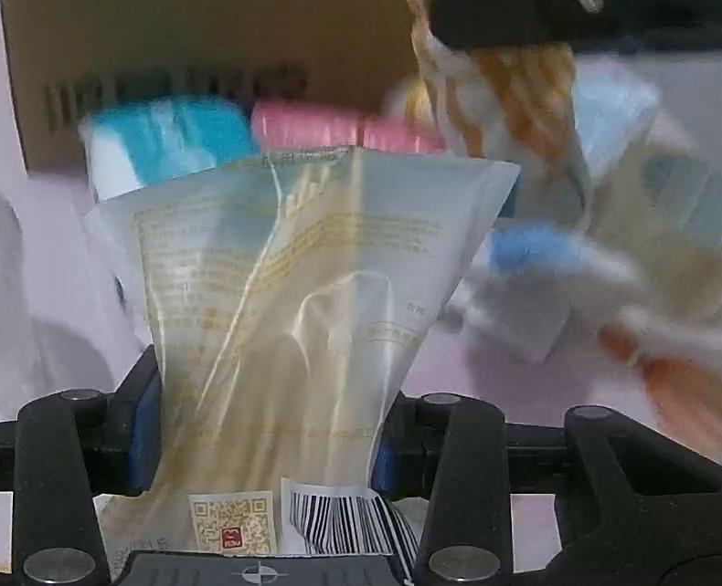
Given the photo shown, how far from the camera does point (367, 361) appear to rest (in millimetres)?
122

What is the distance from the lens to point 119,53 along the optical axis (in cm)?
27.0

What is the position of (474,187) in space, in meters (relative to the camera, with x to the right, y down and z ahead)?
(0.023, -0.021, 0.135)

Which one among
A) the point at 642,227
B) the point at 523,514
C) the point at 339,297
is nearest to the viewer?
the point at 339,297

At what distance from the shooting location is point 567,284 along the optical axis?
332 millimetres

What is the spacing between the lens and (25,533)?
0.213 ft

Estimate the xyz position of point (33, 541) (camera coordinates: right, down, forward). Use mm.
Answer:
(-34, 28, 64)

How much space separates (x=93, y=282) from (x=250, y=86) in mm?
117

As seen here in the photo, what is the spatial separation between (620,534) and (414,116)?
0.285 m

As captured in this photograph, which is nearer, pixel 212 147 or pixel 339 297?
pixel 339 297

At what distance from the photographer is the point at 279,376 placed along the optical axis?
0.398ft

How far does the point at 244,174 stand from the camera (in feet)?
0.450

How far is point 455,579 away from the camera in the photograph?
0.211 feet

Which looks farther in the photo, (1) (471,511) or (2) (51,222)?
(2) (51,222)

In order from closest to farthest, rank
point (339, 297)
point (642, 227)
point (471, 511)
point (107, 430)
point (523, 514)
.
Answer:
point (471, 511)
point (107, 430)
point (339, 297)
point (523, 514)
point (642, 227)

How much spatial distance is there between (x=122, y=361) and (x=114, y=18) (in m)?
0.142

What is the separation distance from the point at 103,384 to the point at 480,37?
185 millimetres

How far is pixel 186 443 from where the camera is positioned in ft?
0.386

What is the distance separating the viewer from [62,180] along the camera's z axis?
0.313 meters

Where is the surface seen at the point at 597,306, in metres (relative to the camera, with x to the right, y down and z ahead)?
(0.118, 0.009, 0.328)

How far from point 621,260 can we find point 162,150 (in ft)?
0.766

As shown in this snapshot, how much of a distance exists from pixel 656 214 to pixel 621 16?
0.211 metres

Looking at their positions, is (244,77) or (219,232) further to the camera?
(244,77)
